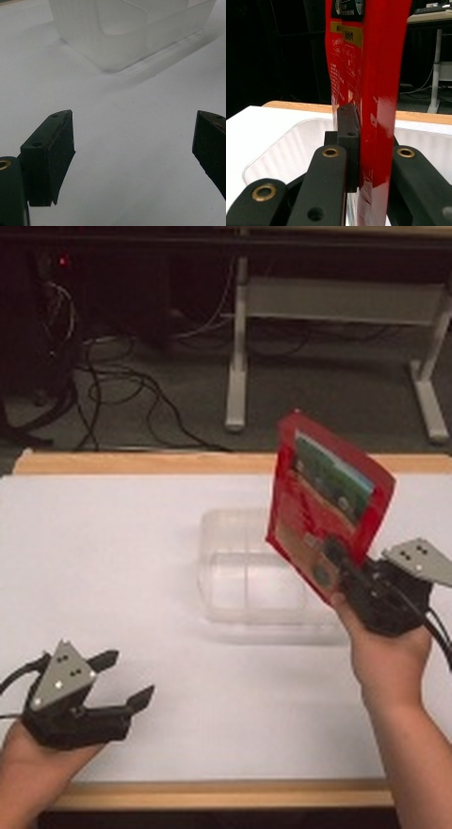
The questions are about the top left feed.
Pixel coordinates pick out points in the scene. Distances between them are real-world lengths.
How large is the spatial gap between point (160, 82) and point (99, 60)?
3.04 inches

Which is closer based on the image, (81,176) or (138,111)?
(81,176)

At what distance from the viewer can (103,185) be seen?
0.158 meters

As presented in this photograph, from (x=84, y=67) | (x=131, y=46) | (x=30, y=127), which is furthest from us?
(x=84, y=67)

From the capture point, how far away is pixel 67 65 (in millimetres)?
259

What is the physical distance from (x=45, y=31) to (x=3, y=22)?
82 mm

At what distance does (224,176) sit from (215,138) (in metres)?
0.015

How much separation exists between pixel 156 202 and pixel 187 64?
18.8 cm

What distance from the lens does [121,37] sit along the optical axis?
0.213 m

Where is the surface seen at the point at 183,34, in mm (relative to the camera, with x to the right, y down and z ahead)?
(104, -116, 300)

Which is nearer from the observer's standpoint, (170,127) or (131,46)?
(170,127)

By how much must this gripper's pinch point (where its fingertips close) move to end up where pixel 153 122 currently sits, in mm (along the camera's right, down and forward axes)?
(29, 2, 87)

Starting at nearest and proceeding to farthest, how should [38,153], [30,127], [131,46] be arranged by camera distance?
[38,153] → [30,127] → [131,46]

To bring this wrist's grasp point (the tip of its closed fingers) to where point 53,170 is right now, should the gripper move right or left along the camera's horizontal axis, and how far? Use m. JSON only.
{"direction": "left", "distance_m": 0.032}

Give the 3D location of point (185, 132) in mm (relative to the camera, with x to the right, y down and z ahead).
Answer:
(69, 18, 194)

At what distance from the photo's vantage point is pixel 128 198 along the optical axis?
15.2 cm

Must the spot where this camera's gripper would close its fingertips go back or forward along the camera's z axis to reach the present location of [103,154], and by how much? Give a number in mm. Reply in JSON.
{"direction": "forward", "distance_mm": 63}

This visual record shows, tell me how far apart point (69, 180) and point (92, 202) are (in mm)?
25

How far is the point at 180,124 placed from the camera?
0.200m

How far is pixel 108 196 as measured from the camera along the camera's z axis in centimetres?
15.2

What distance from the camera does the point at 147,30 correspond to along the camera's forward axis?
0.234m

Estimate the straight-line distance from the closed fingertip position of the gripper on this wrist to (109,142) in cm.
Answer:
7.5

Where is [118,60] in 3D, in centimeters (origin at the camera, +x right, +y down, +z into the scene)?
(0.6, -6.1, 23.8)

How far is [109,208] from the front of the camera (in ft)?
0.480

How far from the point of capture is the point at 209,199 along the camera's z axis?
152 mm

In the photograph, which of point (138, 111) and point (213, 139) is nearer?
point (213, 139)

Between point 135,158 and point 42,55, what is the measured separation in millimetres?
191
